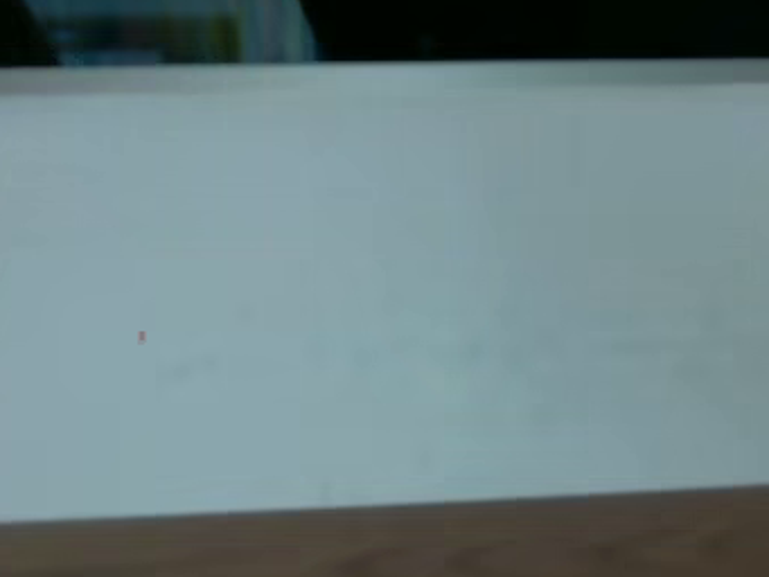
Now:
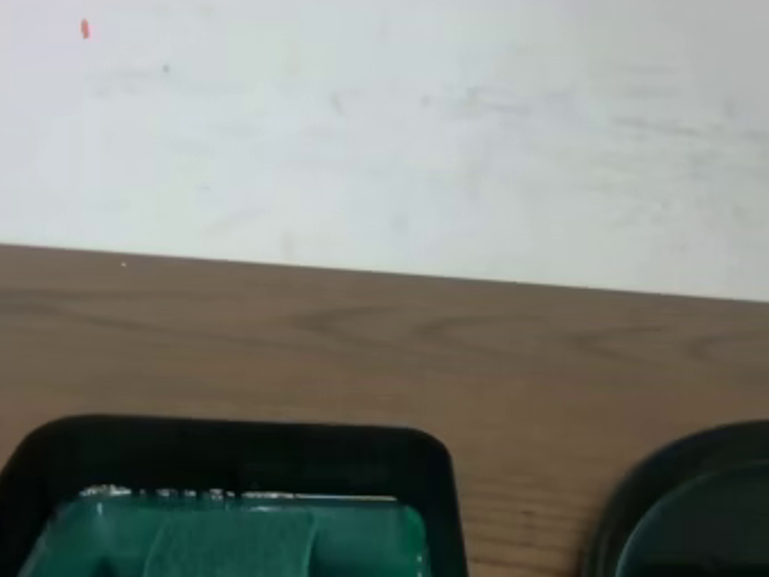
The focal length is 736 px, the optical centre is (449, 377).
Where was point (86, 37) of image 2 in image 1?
[143, 342]
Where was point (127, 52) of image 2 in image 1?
[178, 350]
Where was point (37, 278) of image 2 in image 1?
[106, 552]
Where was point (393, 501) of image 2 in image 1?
out of view
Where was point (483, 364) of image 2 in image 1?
out of view
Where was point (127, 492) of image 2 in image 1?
out of view
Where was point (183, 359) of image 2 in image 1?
out of view
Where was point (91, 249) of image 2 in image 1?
[152, 515]
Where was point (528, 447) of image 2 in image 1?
out of view
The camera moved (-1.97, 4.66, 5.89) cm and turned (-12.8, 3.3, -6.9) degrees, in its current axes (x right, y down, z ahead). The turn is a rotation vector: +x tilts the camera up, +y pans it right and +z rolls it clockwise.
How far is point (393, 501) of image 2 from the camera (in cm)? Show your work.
In image 1: out of view, so can't triangulate
Depth ≈ 36.3 cm
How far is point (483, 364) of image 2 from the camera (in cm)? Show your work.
In image 1: out of view, so can't triangulate
Depth ≈ 50.3 cm
